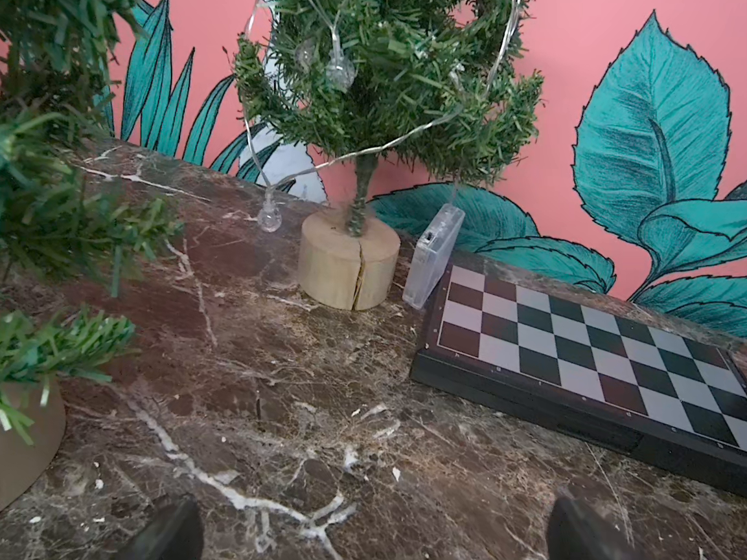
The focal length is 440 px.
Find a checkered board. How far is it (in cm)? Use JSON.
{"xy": [600, 376], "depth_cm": 34.4}
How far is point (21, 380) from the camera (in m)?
0.151
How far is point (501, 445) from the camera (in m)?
0.308
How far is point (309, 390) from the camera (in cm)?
31.5
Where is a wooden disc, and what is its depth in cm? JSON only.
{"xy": [344, 265], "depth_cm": 37.8}
